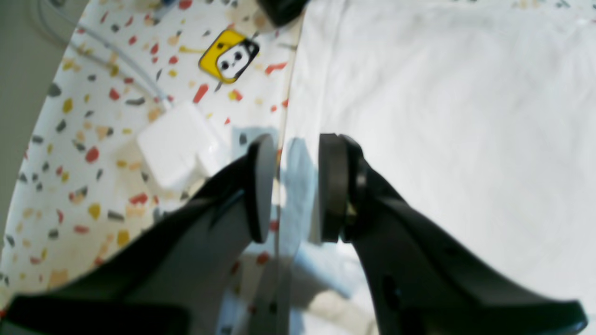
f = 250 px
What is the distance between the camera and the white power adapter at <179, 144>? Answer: Looks like 18.8cm.
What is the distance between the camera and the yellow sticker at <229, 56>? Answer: Looks like 23.4cm.
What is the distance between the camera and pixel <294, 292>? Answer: Looks like 18.7cm.
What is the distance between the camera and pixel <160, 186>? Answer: Looks like 18.6cm.
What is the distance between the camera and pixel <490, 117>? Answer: Looks like 19.6cm.
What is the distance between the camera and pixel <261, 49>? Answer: Looks like 23.1cm.
